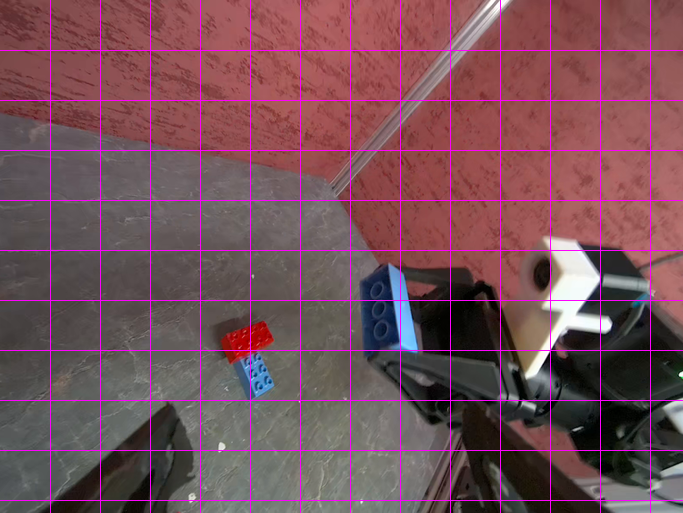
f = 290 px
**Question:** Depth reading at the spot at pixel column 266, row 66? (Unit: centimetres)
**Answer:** Around 50.3 cm.

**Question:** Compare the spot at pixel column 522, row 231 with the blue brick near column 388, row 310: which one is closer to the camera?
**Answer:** The blue brick near column 388, row 310, by the look of it.

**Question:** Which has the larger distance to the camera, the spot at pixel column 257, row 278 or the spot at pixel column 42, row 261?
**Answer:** That's the spot at pixel column 257, row 278.

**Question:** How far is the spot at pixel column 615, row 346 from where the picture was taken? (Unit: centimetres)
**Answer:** Close to 21.8 cm.

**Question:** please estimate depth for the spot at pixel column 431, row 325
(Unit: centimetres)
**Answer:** That's 26.6 cm.

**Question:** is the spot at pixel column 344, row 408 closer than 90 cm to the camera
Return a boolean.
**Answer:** true

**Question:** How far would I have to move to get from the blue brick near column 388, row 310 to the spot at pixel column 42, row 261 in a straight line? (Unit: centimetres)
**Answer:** They're about 36.4 cm apart.

